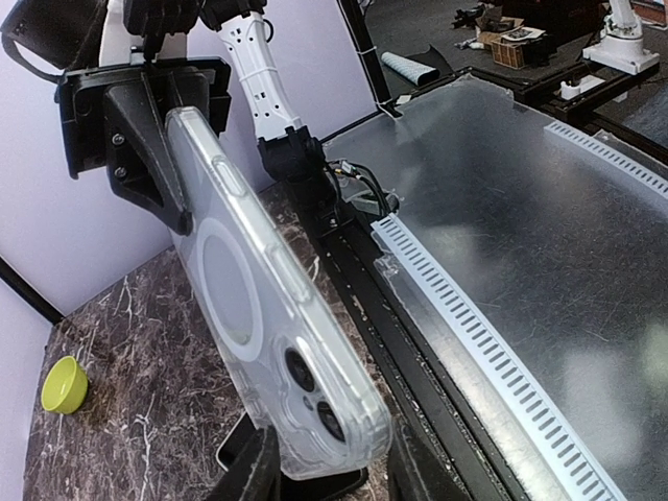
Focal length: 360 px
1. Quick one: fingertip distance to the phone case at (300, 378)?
About 21 mm from the phone case at (300, 378).
